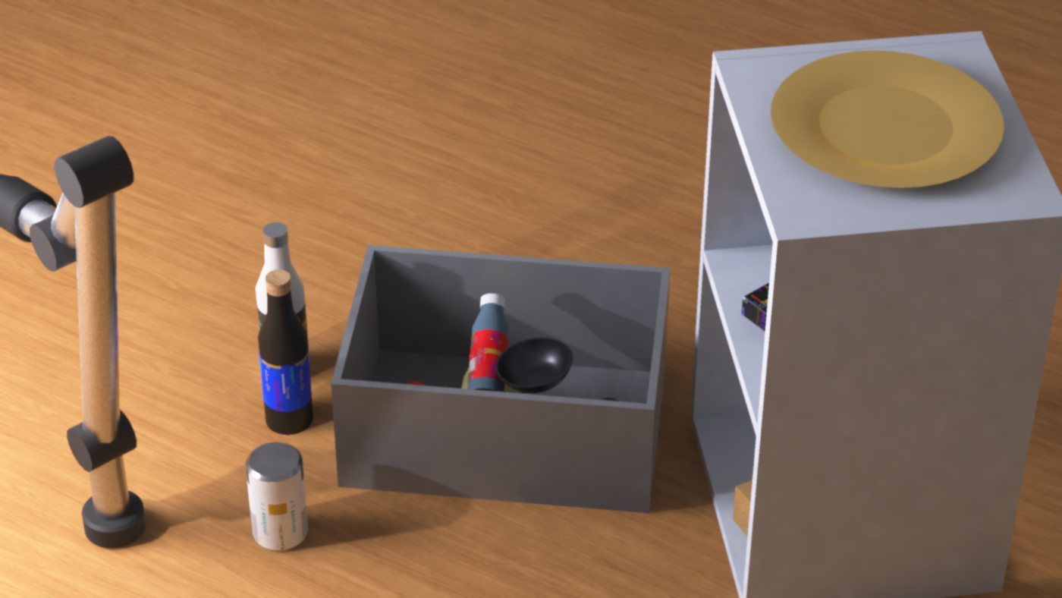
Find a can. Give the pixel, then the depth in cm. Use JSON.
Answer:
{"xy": [277, 495], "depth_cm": 283.2}

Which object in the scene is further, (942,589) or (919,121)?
(942,589)

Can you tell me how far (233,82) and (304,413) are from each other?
765 millimetres

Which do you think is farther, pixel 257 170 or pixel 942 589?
pixel 257 170

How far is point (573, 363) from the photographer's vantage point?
3.140 m

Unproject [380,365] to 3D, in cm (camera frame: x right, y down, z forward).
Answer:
(-19.4, 8.5, 314.2)

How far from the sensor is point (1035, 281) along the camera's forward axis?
100.01 inches

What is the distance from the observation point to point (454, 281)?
10.087 feet

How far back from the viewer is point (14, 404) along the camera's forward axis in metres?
3.089

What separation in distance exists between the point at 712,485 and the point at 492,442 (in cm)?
27.8

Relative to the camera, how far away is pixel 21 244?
10.932 ft

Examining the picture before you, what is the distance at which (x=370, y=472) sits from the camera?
2.955 m

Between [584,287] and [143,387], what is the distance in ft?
1.894

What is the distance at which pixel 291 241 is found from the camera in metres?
3.339

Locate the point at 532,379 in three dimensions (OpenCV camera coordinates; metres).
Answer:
(0.001, 0.096, 2.945)

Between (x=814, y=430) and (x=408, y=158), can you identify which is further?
(x=408, y=158)

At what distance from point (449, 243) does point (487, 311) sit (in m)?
0.366

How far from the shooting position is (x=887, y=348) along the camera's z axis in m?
2.574
